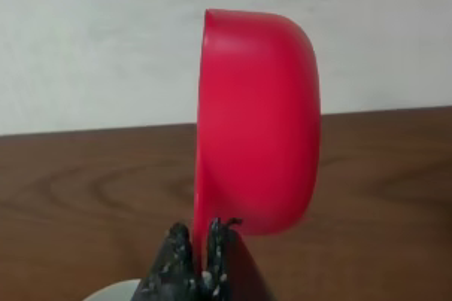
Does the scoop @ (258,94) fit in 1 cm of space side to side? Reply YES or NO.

NO

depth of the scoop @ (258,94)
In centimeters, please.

10.3 cm

